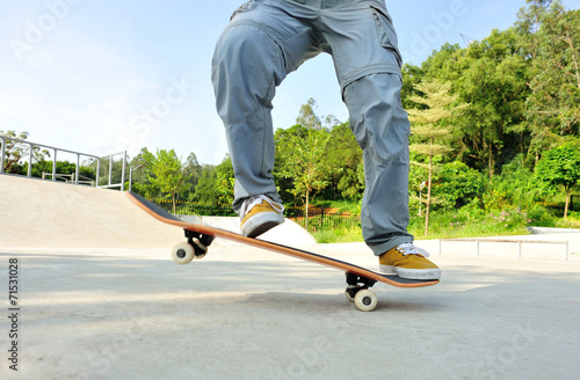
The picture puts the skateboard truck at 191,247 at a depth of 1.24m.
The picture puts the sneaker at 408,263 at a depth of 1.24m.
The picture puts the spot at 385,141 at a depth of 1.25m.
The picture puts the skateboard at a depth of 1.25m.
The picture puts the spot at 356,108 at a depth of 1.29m.
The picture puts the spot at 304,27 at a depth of 1.34m.
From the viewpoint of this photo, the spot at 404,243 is 1.27m away.
